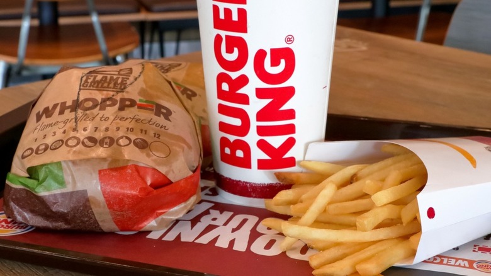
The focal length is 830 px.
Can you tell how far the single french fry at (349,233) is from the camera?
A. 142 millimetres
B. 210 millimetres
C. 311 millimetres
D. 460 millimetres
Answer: D
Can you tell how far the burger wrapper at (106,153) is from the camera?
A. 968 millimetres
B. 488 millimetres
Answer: B
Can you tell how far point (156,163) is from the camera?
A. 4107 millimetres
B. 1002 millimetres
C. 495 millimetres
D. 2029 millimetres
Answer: C
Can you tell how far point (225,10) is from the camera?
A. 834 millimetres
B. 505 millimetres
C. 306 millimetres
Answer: B
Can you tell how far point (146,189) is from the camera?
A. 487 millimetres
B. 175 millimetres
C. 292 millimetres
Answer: A
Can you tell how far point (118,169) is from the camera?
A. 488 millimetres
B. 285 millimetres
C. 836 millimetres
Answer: A
